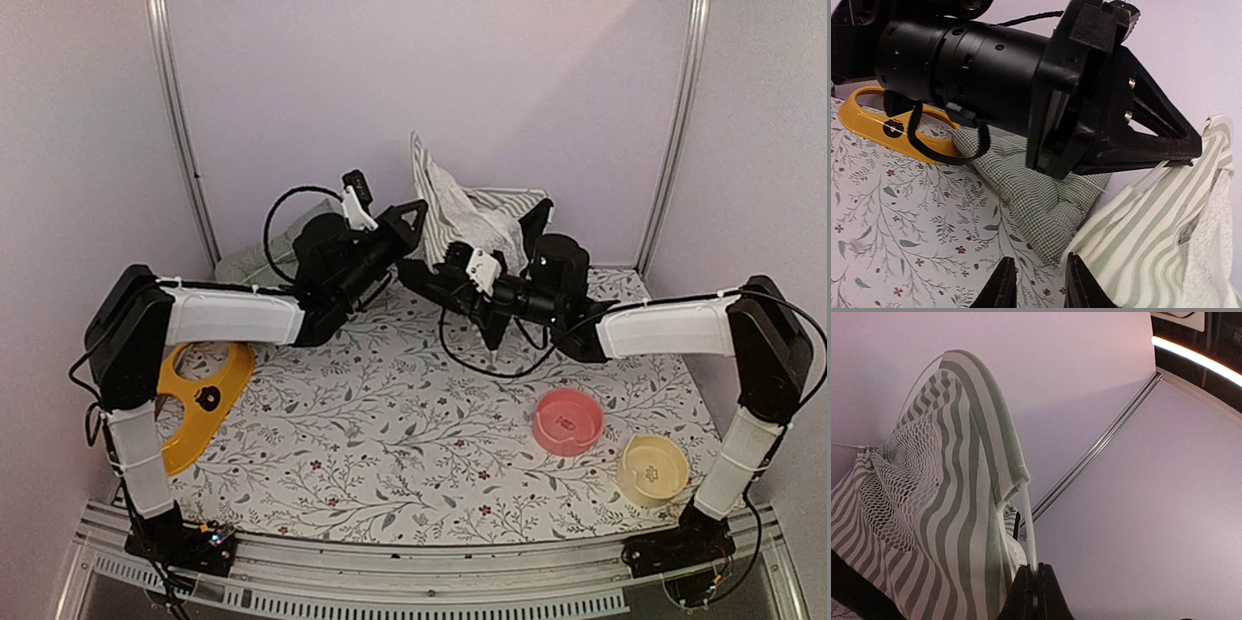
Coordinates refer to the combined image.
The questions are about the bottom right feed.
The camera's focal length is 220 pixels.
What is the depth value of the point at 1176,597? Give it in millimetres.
~471 mm
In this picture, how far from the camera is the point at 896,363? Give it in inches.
~11.0 in
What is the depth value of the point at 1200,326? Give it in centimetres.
~122.0 cm
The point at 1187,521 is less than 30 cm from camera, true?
no
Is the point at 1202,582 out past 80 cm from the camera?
no
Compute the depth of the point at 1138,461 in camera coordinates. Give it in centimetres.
~69.9 cm
